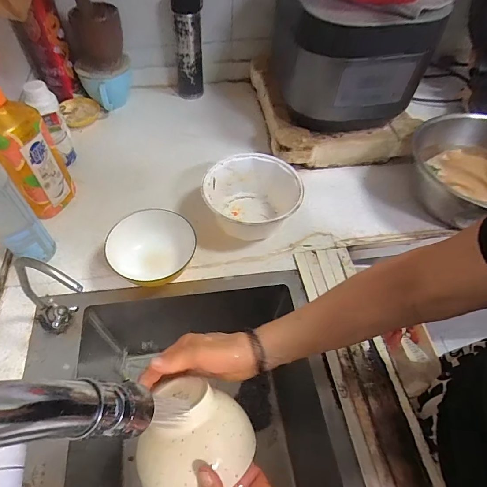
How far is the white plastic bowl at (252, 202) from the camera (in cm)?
57.1
